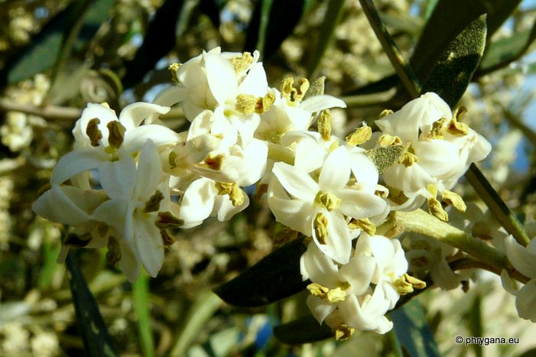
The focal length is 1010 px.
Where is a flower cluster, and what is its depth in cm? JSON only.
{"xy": [281, 167], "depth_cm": 6.7}
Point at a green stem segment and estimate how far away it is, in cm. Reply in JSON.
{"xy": [451, 237], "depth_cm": 7.5}
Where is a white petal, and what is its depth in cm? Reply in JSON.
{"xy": [66, 205], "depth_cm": 6.5}
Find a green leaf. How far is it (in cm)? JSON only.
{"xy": [458, 63], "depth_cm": 7.7}
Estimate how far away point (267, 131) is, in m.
0.072
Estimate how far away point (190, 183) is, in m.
0.070
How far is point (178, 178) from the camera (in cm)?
6.9
